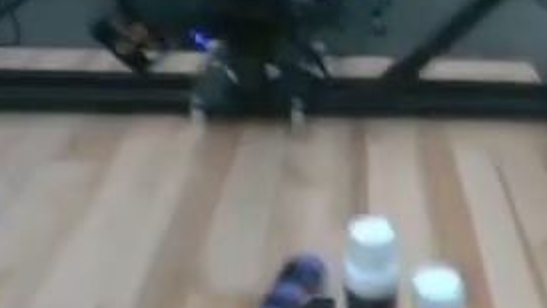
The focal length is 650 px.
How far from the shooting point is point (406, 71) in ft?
2.34

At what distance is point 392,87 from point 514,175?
0.18 meters

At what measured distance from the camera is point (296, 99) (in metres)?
0.72

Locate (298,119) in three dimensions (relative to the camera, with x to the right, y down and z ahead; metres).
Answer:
(0.029, -0.037, 0.717)

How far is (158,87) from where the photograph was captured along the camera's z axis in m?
0.79

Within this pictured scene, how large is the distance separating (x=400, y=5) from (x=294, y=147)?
2813 millimetres

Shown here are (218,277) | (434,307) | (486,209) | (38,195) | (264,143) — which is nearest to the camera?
(434,307)

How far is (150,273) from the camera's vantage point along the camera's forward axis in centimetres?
51.7

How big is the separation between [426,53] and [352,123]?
0.11 meters

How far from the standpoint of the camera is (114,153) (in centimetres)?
68.9

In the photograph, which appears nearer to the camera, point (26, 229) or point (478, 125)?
point (26, 229)

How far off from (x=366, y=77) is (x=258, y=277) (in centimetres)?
39.0

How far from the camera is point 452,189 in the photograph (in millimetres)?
591

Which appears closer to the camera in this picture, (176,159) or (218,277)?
(218,277)

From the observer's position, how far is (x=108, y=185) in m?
0.64

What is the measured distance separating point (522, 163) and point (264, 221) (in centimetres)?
26.7

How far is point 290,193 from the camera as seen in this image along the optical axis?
0.60 meters

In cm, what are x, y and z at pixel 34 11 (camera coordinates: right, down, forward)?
(-115.9, -70.5, 367.5)

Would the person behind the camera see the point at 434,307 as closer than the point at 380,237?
Yes

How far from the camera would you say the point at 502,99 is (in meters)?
0.72

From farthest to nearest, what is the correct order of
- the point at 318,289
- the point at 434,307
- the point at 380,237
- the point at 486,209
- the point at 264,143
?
the point at 264,143 → the point at 486,209 → the point at 318,289 → the point at 380,237 → the point at 434,307

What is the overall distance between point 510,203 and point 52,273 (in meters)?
0.38

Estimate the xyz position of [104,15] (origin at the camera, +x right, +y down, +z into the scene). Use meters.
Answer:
(-0.132, -0.112, 0.586)
